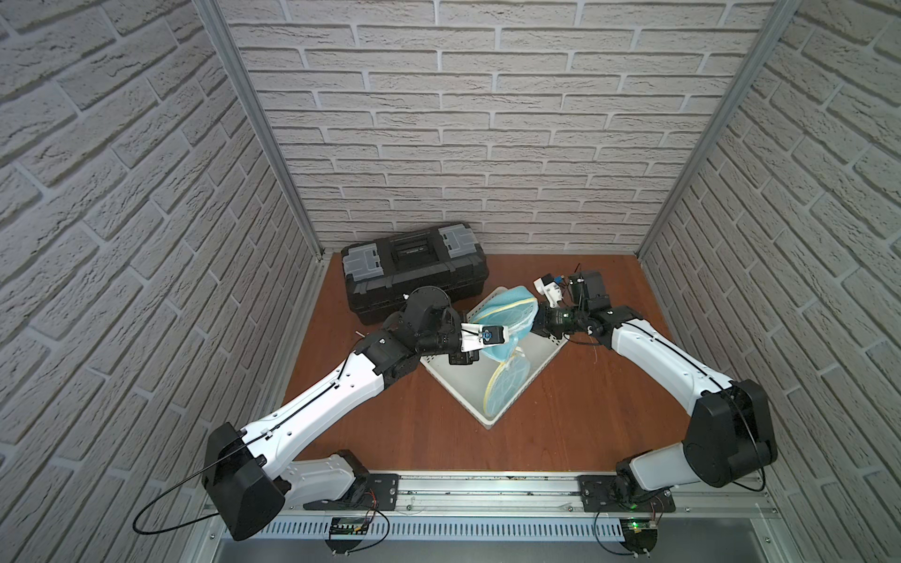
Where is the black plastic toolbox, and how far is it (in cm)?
(378, 277), 93.0 cm
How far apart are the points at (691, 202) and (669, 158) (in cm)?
14.6
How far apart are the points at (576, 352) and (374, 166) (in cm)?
80.4
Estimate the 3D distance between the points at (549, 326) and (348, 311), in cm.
54.9
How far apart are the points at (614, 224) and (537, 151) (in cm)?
41.5
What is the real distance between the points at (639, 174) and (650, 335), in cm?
66.4
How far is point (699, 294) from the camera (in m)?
0.97
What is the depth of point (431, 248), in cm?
99.5
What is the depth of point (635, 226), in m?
1.18
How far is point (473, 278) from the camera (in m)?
1.00
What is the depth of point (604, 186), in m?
1.06
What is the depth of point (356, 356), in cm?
51.1
